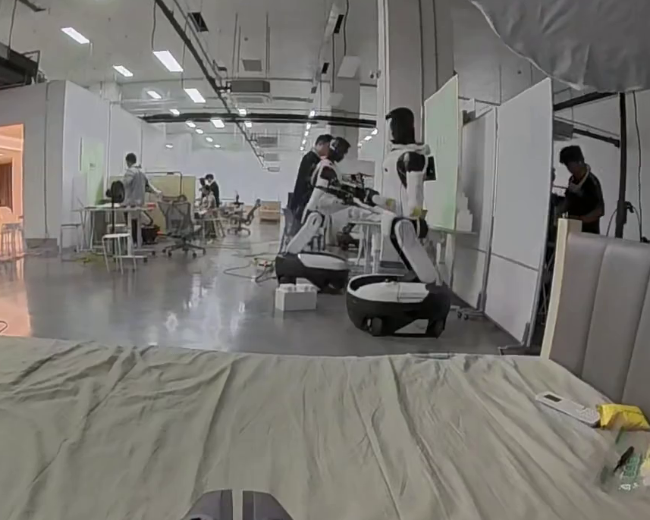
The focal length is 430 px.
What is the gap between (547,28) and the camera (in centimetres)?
102.4

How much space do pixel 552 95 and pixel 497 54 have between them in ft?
15.546

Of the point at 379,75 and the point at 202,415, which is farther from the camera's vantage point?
the point at 379,75

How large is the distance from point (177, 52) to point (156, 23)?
2.245ft

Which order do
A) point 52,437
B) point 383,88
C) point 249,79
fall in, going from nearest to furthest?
point 52,437 < point 383,88 < point 249,79

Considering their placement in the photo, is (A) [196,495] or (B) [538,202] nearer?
(A) [196,495]

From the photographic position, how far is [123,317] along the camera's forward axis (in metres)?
3.101

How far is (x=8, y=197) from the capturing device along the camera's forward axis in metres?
5.922

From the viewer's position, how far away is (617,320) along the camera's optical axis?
2.778 feet

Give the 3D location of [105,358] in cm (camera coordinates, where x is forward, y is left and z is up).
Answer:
(87.3, 49.8, -22.0)

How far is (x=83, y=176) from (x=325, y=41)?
188.99 inches

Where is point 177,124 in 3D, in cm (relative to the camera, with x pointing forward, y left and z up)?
(680.8, 239.7, 235.2)

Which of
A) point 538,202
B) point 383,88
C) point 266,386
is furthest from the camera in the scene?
point 383,88

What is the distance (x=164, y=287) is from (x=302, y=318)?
1.709m

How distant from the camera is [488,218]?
3592 millimetres

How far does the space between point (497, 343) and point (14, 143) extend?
7508 millimetres

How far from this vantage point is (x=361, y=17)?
647.3 cm

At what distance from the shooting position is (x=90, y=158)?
6.444 metres

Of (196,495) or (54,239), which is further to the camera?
(54,239)

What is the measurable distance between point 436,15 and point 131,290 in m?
5.713

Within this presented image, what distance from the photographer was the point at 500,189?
333.3 cm

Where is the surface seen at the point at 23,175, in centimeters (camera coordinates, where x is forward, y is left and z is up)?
(580.7, 482.4, 155.1)

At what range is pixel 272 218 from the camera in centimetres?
696.8
